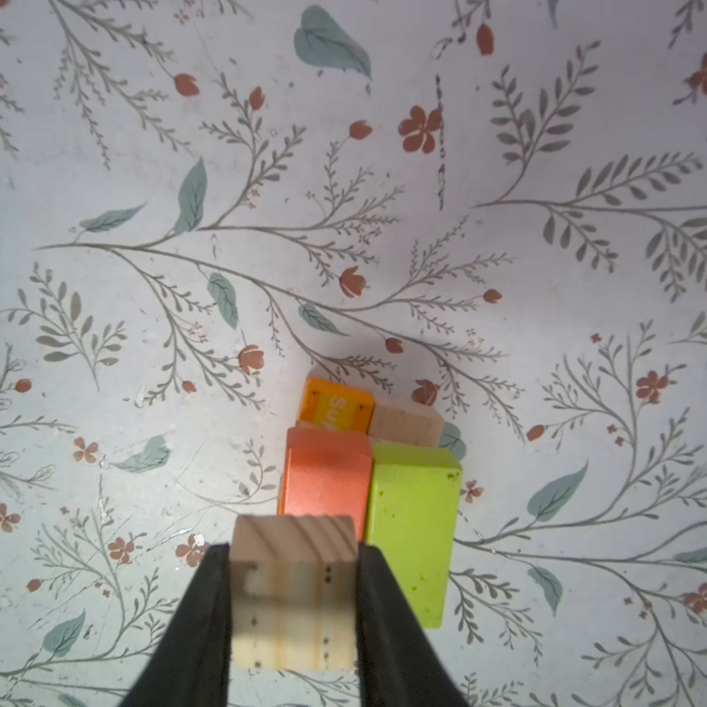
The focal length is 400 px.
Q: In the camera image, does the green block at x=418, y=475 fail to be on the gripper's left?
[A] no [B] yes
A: B
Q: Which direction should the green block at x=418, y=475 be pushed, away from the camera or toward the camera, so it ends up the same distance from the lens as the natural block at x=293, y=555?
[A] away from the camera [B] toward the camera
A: B
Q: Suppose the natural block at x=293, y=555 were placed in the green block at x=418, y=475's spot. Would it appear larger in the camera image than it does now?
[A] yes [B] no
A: B
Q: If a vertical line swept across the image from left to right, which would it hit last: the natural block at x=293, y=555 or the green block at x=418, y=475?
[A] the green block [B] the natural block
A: A
